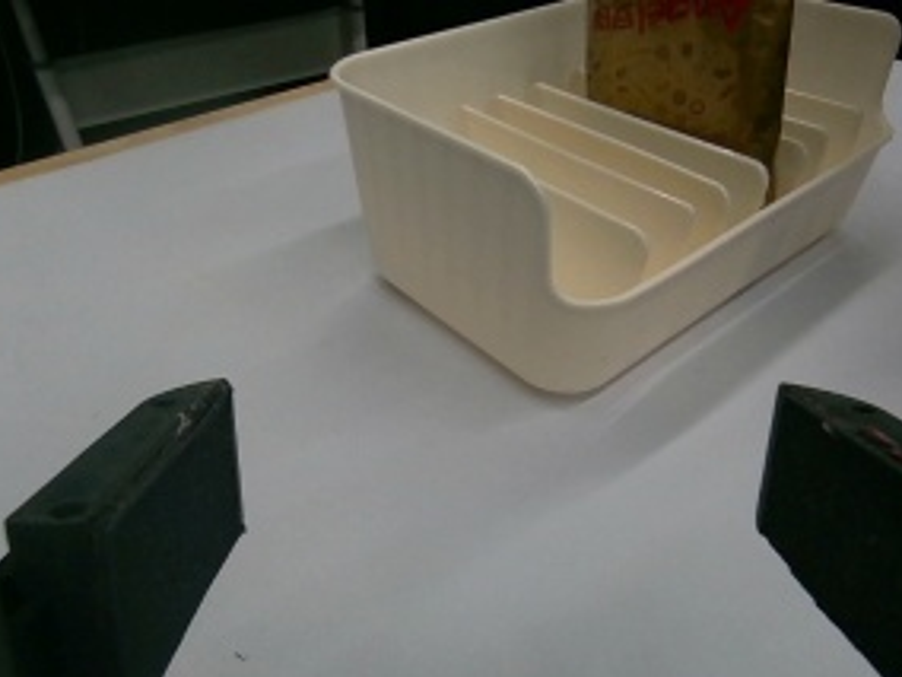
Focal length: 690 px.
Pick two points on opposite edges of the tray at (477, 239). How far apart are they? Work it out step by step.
True span ≈ 24.2 cm
Edge pixels: (373, 244), (886, 125)
Span in pixels = √((886 − 373)² + (244 − 125)²) = 527 px
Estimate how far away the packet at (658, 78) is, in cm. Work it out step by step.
True span ≈ 9.2 cm
Edge pixels: (585, 74), (781, 85)
Span in pixels = √((781 − 585)² + (85 − 74)²) = 196 px
Distance from the camera = focal length × true span ÷ span in pixels = 690 × 9.2 ÷ 196 = 32.4 cm
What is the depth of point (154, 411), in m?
0.086
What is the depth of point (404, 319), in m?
0.301
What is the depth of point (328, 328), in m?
0.297
